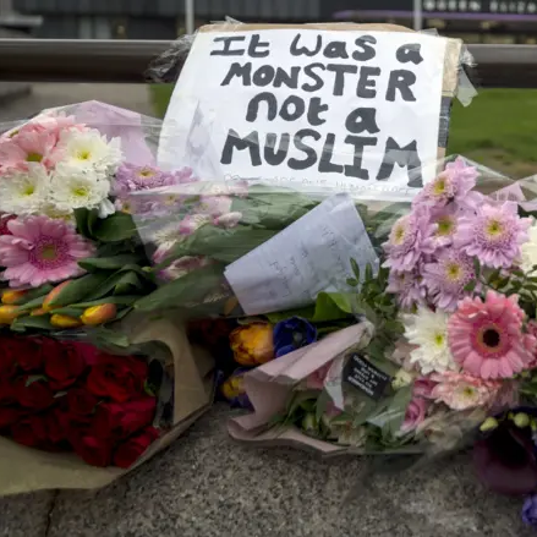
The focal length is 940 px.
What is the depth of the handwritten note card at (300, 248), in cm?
147.9
